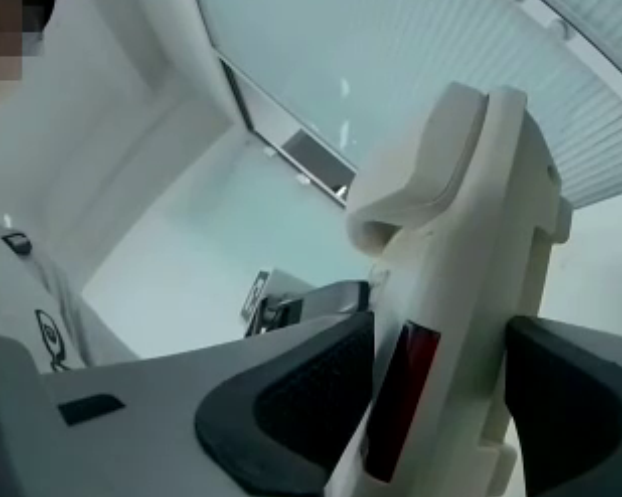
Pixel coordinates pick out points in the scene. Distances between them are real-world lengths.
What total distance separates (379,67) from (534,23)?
0.43 meters

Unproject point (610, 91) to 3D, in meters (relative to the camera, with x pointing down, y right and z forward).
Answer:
(-0.229, 0.457, 0.273)

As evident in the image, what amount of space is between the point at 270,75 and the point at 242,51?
19.3 centimetres

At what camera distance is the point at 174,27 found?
5.407ft

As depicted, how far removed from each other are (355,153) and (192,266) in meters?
1.52

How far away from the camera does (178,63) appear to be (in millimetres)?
2272

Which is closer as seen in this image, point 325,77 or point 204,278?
point 325,77

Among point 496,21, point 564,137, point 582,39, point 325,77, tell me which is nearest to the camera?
point 582,39

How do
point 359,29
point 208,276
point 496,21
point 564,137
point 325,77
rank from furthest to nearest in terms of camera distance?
point 208,276 → point 325,77 → point 359,29 → point 564,137 → point 496,21

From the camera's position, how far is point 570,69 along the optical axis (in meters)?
0.30

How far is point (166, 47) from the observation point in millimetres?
2194

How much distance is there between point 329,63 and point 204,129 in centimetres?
189.6

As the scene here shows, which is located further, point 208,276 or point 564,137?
point 208,276

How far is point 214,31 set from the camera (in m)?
1.25

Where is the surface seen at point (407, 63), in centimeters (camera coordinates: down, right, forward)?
(-41.8, 19.5, 58.5)

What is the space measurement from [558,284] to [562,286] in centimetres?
1.5

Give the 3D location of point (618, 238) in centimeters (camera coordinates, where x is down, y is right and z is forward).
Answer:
(1.9, 49.6, 34.2)

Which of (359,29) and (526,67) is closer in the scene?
(526,67)

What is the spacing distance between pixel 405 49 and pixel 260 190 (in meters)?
1.79

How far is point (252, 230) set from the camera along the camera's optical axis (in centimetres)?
224.6

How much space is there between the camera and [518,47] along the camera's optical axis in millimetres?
350

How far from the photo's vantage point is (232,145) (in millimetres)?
2304

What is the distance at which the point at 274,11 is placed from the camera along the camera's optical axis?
80.1 cm
